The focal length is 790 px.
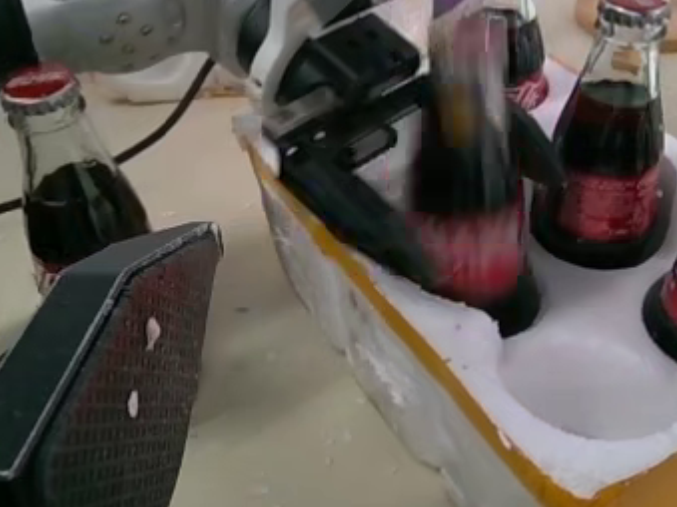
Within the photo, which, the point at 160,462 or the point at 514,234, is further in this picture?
the point at 514,234

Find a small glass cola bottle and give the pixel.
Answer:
(470, 194)

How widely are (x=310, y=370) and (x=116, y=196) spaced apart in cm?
14.1

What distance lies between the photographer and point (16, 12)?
0.309 m

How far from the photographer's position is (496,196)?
0.957 ft

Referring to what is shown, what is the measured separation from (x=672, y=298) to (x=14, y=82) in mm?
257

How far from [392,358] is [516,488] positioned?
8.3 cm

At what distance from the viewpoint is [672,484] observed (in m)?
0.254

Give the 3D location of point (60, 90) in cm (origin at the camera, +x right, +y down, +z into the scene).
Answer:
(-9.5, -5.6, 27.3)

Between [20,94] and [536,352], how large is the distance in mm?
215

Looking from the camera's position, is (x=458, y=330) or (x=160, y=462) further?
(x=458, y=330)

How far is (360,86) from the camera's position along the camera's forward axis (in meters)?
0.288

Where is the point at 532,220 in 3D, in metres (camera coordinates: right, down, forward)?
(0.090, -0.015, 0.361)

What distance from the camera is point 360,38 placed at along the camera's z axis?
29.0 centimetres

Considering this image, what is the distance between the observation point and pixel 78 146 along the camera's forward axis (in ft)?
0.951

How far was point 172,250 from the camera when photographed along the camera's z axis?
89mm

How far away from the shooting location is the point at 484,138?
27.8 cm

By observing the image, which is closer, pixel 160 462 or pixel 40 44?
pixel 160 462
